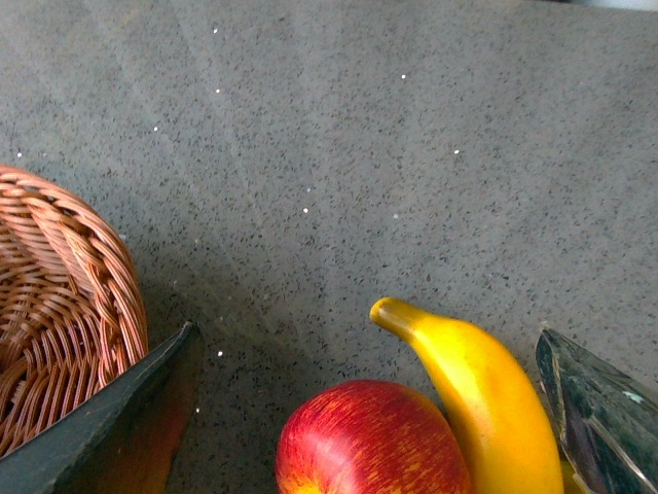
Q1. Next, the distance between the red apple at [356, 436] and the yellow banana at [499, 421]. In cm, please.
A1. 7.3

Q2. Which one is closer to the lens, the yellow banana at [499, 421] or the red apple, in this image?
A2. red apple

